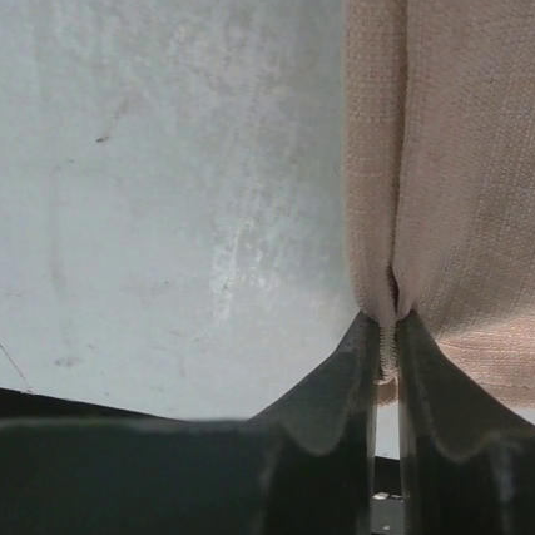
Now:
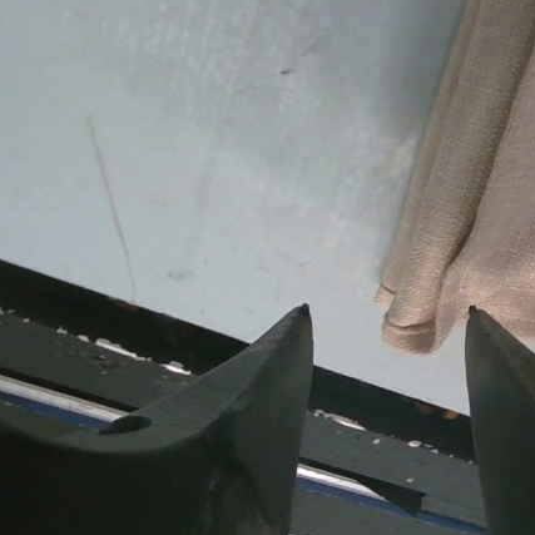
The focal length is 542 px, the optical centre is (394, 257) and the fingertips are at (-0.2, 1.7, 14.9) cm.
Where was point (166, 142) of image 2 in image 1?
out of view
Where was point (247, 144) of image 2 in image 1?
[88, 224]
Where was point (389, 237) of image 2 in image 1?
[287, 304]
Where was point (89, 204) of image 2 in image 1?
out of view
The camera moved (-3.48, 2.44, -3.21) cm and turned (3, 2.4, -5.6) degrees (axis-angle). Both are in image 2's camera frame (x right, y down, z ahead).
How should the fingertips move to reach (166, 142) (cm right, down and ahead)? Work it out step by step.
Same point in image 1: out of view, so can't triangulate
Estimated depth ≈ 15.8 cm
Right of the camera = (x − centre x) × depth / focal length = (166 − 394) × 15.8 / 542 = -6.6 cm
Down from the camera = (y − centre y) × depth / focal length = (142 − 257) × 15.8 / 542 = -3.4 cm
Offset = (right, down, depth) − fingertips = (-6.6, -3.4, 15.8) − (-0.2, 1.7, 14.9) = (-6.4, -5.1, 0.9) cm
Between the fingers? no
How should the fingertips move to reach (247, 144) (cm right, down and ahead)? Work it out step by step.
Same point in image 1: (88, 224)
Lens distortion: small
With the camera's turn undone = (88, 224) rotated by (-3, -2.4, 5.6) degrees = (62, 220)
Shift in x = 62 − 247 = -185 px
Pixels from centre = 62 − 394 = -332 px
Depth = (focal length × move right − pixels from centre × move ahead) / shift = (542 × (-3.48) − (-332) × (-3.21)) / (-185) = (-1886.16 − 1065.72) / (-185) = -2951.88 / (-185) = 16.0 cm
Right of the camera = (x − centre x) × depth / focal length = (247 − 394) × 16.0 / 542 = -4.3 cm
Down from the camera = (y − centre y) × depth / focal length = (144 − 257) × 16.0 / 542 = -3.3 cm
Offset = (right, down, depth) − fingertips = (-4.3, -3.3, 16.0) − (-0.2, 1.7, 14.9) = (-4.1, -5.0, 1.1) cm
Between the fingers? no
